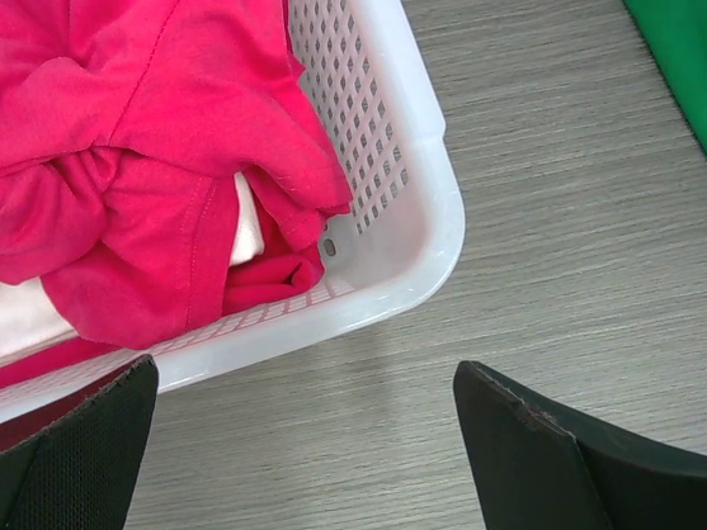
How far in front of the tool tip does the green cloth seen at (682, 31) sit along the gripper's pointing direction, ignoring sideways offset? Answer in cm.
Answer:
22.4 cm
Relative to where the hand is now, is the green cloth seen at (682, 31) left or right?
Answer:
right
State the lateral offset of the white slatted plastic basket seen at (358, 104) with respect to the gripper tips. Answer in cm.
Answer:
right 2.0 cm
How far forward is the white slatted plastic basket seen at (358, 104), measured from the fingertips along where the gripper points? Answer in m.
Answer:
0.119 m
